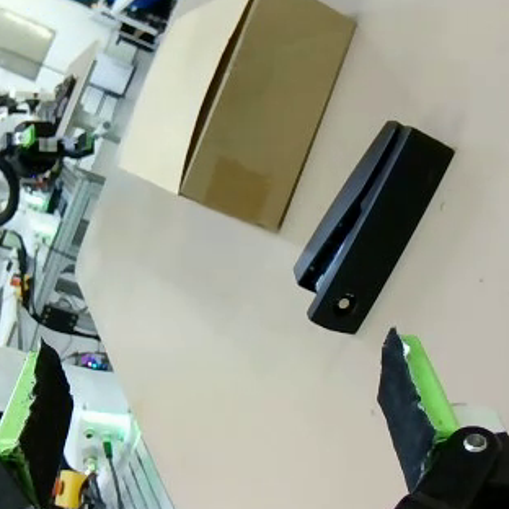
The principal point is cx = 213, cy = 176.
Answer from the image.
Input: Estimate the offset from the camera to the black stapler in cm, expressed along x right, y down, z forward.
Output: (8.1, 3.5, 31.9)
